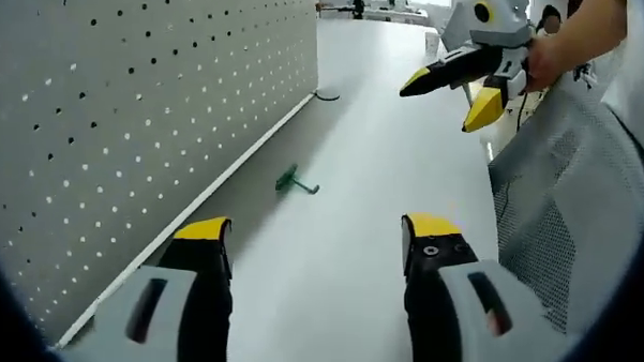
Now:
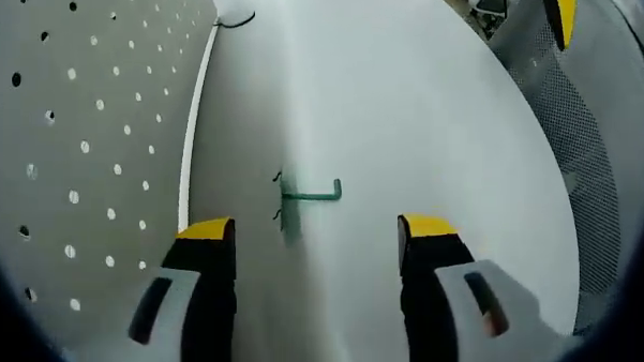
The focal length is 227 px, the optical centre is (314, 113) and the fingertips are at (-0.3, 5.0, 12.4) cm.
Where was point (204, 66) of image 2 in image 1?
[283, 120]
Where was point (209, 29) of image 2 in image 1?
[305, 94]
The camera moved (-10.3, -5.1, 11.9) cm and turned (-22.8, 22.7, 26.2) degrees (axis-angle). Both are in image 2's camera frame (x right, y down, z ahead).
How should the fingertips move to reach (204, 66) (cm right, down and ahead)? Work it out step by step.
In image 1: (283, 120)
Lens distortion: too large to triangulate
Depth: about 23.3 cm
Right of the camera: about -12.5 cm
Down from the camera: about -5.3 cm
From the fingertips = (right, down, depth) - fingertips = (-12.5, -5.3, 23.3) - (-0.3, 5.0, 12.4) = (-12.2, -10.3, 10.9) cm
Is that point where the fingertips would close? no
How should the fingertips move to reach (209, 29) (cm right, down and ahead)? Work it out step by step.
In image 1: (305, 94)
Lens distortion: too large to triangulate
Depth: about 26.1 cm
Right of the camera: about -13.8 cm
Down from the camera: about -11.1 cm
From the fingertips = (right, down, depth) - fingertips = (-13.8, -11.1, 26.1) - (-0.3, 5.0, 12.4) = (-13.5, -16.1, 13.7) cm
Is that point where the fingertips would close? no
